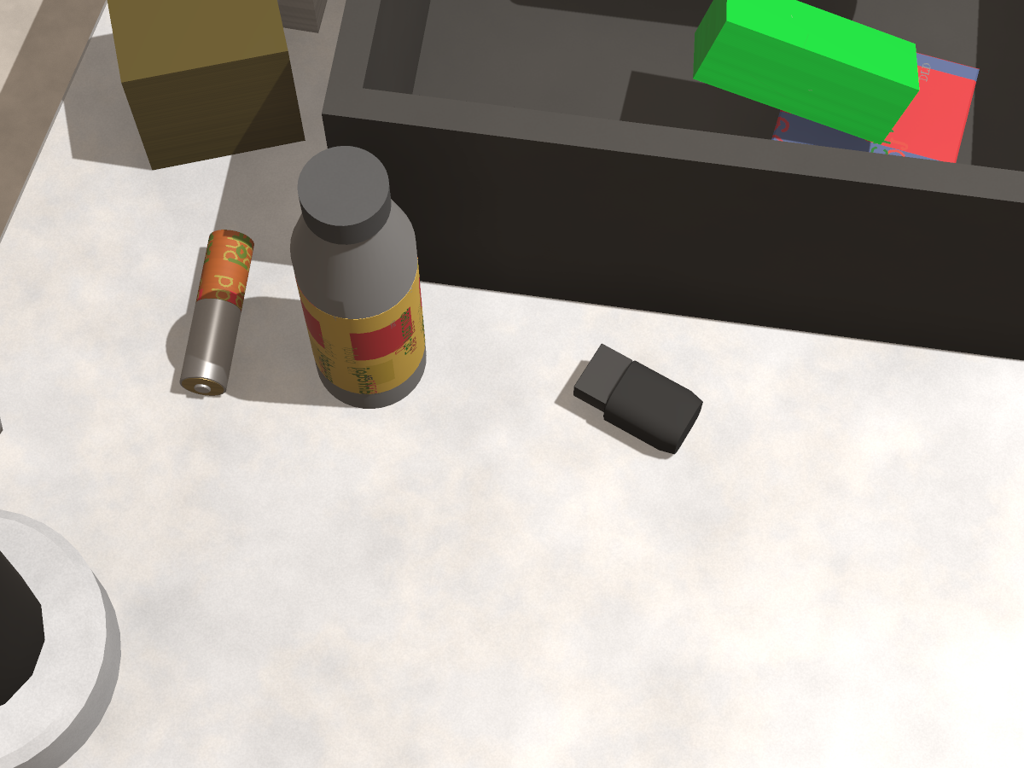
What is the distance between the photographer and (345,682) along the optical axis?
0.66 meters

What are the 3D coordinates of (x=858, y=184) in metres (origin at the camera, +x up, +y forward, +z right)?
(0.068, 0.609, 0.118)

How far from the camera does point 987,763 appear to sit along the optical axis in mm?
649

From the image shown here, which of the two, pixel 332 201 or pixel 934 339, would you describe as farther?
pixel 934 339

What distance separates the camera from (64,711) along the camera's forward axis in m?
0.62

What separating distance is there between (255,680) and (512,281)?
186 mm

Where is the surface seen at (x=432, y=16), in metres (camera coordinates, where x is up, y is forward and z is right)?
(0.159, 0.773, -0.034)

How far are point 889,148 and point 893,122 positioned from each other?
20 mm

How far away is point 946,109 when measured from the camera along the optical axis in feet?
2.38

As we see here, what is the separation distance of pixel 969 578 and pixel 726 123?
0.21 metres

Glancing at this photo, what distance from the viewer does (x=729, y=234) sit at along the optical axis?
0.65m

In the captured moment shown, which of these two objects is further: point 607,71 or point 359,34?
point 607,71

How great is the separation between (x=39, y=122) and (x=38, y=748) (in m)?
1.23

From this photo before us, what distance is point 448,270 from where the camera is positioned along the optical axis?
0.71 metres

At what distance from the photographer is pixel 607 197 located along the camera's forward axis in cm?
64.2

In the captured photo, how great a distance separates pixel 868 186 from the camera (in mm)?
609

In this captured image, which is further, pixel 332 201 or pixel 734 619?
pixel 734 619
